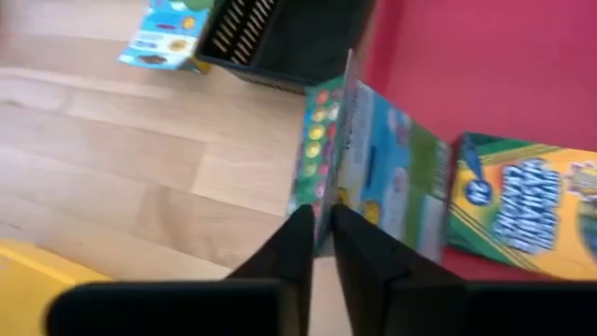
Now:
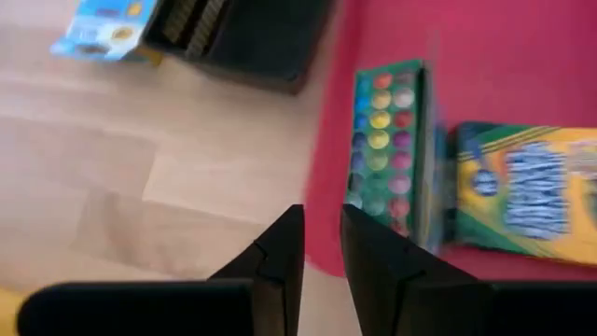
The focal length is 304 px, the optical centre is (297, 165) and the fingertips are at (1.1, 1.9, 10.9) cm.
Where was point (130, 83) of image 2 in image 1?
[183, 88]
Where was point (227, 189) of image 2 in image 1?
[265, 187]
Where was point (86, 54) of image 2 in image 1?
[146, 64]
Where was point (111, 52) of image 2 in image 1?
[168, 62]
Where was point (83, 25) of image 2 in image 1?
[145, 38]
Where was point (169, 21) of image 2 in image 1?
[220, 31]
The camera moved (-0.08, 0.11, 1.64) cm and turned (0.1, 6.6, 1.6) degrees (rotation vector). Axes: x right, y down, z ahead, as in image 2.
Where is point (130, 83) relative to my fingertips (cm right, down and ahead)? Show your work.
Match in image 1: (183, 88)
Lens distortion: small
With the camera's turn undone = (183, 88) rotated by (-0.1, -6.6, -1.6) degrees = (139, 88)
Shift in x = 139 - 130 = 9 px, too small to triangulate
Estimated depth ~ 25.8 cm
Right of the camera ~ -14.3 cm
Down from the camera ~ -7.1 cm
From the fingertips = (right, down, depth) - fingertips = (-14.3, -7.1, 25.8) - (1.1, 1.9, 10.9) = (-15.4, -9.0, 14.9) cm
If I closed now, would that point be between the fingertips? no
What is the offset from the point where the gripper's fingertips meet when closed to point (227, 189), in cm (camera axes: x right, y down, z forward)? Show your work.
Match in image 1: (265, 187)
Lens distortion: small
With the camera's turn undone = (265, 187) rotated by (-0.1, -6.6, -1.6) degrees = (230, 189)
Shift in x = 230 - 227 = 3 px, too small to triangulate
Estimated depth ~ 21.9 cm
Right of the camera = (x - centre x) * depth / focal length = (227 - 297) * 21.9 / 304 = -5.0 cm
Down from the camera = (y - centre y) * depth / focal length = (189 - 165) * 21.9 / 304 = 1.7 cm
From the fingertips = (right, down, depth) - fingertips = (-5.0, 1.7, 21.9) - (1.1, 1.9, 10.9) = (-6.1, -0.2, 11.0) cm
If I closed now, would that point be between the fingertips? no
